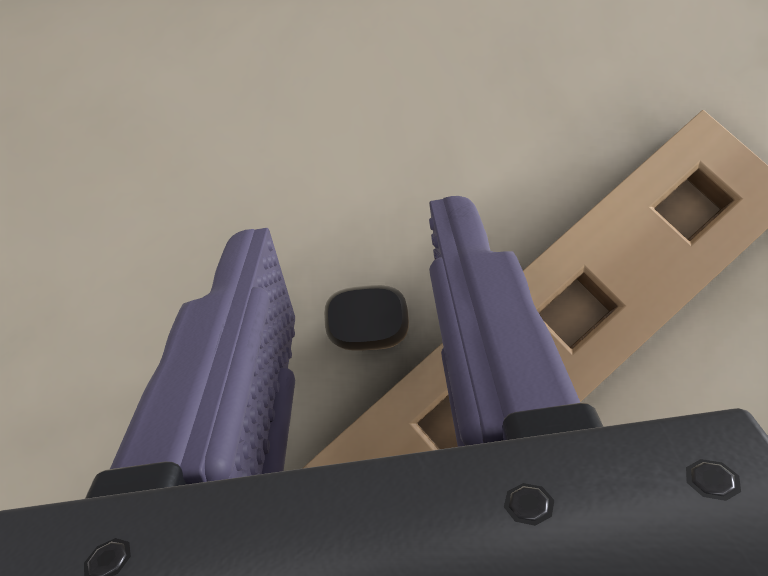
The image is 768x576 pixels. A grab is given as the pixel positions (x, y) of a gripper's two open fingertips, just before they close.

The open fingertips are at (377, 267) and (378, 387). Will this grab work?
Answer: Yes

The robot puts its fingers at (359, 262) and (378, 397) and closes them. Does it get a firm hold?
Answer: Yes

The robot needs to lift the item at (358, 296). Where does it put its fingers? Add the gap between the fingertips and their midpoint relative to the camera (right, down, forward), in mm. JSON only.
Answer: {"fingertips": [[373, 266], [375, 389]], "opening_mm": 40, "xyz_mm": [-3, 12, 196]}

